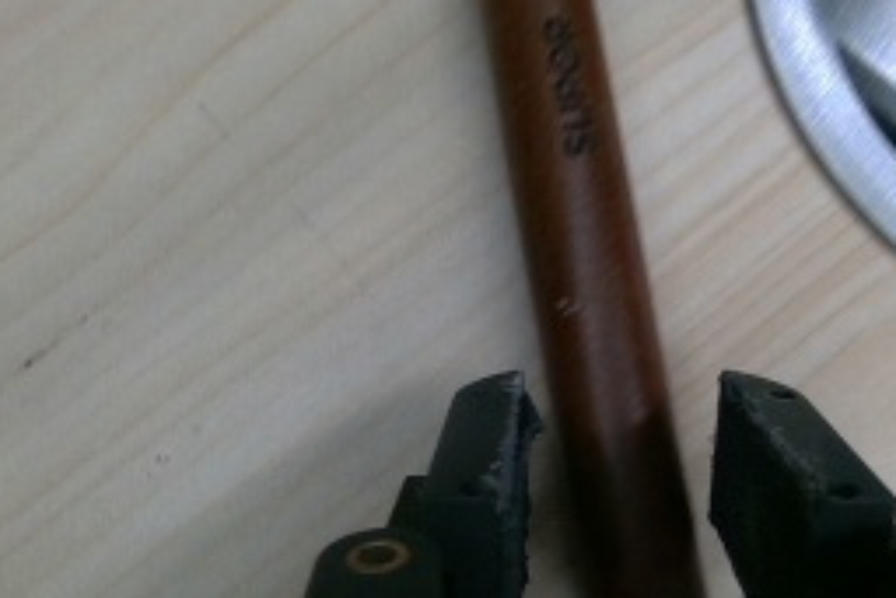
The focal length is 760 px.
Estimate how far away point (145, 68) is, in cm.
12.5
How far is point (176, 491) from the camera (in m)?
0.117
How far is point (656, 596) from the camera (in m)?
0.103
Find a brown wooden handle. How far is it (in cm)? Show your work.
Position in the image: (586, 257)
Opposite edges: (538, 311), (649, 291)
Span in pixels = sqrt((649 - 538)^2 + (311 - 291)^2) = 113 px
True span ≈ 1.7 cm
Depth = focal length * true span / span in pixels = 760 * 1.7 / 113 = 11.4 cm
